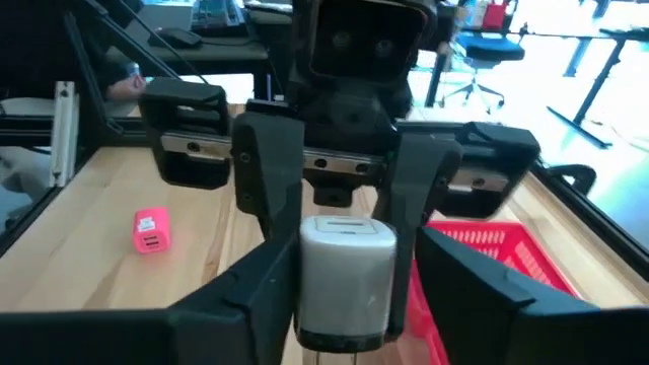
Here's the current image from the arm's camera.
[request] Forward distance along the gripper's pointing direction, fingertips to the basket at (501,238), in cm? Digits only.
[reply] 23
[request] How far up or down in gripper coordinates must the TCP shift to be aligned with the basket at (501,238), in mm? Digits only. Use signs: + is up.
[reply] -138
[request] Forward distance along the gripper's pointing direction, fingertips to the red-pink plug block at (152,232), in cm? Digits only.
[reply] 22
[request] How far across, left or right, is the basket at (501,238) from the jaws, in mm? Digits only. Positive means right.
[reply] +187
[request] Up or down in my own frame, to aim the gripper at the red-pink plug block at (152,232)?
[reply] down
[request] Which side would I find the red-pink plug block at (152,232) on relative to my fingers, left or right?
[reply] left
